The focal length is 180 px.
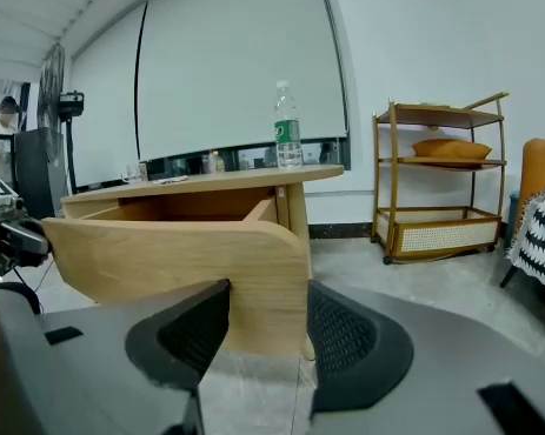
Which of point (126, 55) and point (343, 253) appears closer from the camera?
point (343, 253)

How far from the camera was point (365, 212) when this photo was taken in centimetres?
98.4

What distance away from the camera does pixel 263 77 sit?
1005 millimetres

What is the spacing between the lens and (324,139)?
1.128 meters

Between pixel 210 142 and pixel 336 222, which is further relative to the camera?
pixel 210 142

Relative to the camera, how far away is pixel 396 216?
0.818 metres

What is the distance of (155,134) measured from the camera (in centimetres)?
125.2

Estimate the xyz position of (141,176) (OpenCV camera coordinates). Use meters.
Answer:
(-0.604, -0.175, 0.693)

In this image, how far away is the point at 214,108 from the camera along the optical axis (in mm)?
1122

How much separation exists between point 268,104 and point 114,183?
1840mm

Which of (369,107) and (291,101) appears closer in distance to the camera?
(291,101)

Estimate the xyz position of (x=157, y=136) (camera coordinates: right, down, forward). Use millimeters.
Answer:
(-990, -671, 1257)

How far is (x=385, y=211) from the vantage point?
91.3 cm

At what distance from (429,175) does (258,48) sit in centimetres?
141.8

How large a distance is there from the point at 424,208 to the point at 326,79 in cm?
103.1

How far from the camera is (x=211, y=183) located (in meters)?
0.256

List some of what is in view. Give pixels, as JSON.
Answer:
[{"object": "water bottle", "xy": [287, 128]}]

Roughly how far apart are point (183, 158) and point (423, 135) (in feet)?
5.573
